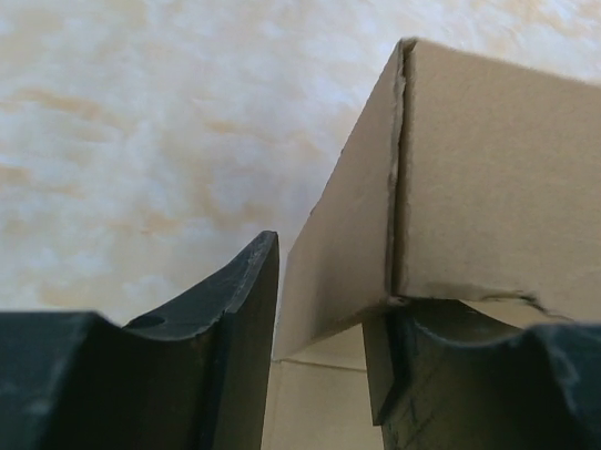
Query: How far laterally do the gripper fingers have to travel to be aligned with the plain brown cardboard box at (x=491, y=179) in inches? Number only. Use signs: + is right.
Result: 1.5
